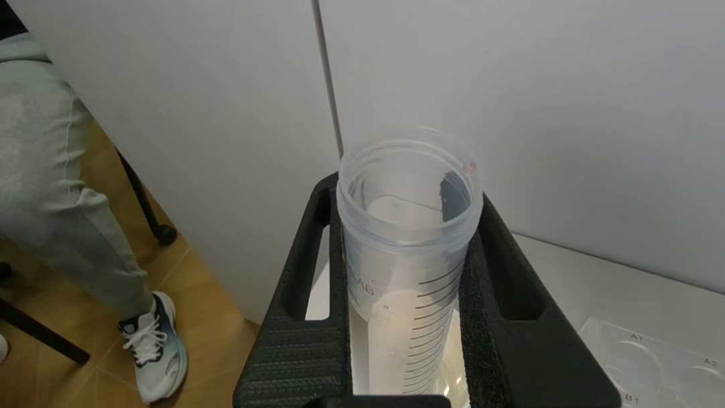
Input: distance camera the spot at pixel (409, 298)
[mm] Tell me briefly.
Output: Roughly 107 mm.
Input: What's the distance to the spot at pixel (299, 99) from the camera position? [mm] Answer in a sentence.
Output: It's about 391 mm away.
Input: Is the spot at pixel (544, 403) or is the spot at pixel (103, 224) the farther one from the camera? Answer in a sentence.
Output: The spot at pixel (103, 224) sits farther back.
Input: Distance, the spot at pixel (317, 38) to the spot at pixel (299, 99)? [mm] Tell me briefly.
Output: Close to 75 mm.
Input: What's the camera's distance to the spot at pixel (59, 110)? [mm] Tell me briefly.
Output: Roughly 871 mm.
